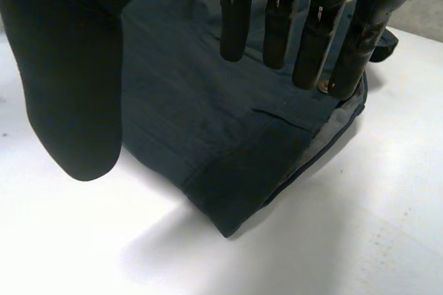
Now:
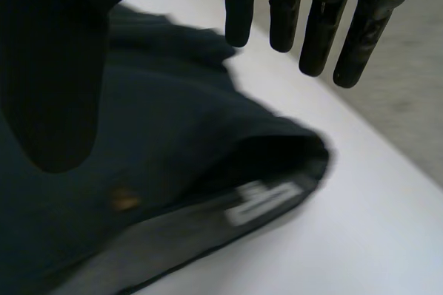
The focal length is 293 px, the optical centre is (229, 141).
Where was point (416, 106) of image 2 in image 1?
out of view
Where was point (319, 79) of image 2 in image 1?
hidden
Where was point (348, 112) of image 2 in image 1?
[410, 36]
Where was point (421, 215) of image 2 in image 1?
out of view
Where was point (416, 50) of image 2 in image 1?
out of view
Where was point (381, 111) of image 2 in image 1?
out of view
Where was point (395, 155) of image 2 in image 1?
out of view
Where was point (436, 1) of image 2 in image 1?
out of view
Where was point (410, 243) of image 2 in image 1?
out of view
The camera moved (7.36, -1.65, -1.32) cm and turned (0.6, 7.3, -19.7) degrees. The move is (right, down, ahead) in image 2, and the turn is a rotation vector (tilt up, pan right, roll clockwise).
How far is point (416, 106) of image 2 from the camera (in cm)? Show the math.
Match in image 1: out of view, so can't triangulate
Estimated depth ≈ 56.9 cm
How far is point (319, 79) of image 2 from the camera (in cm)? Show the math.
Match in image 1: hidden, so can't triangulate
Estimated depth ≈ 68.7 cm
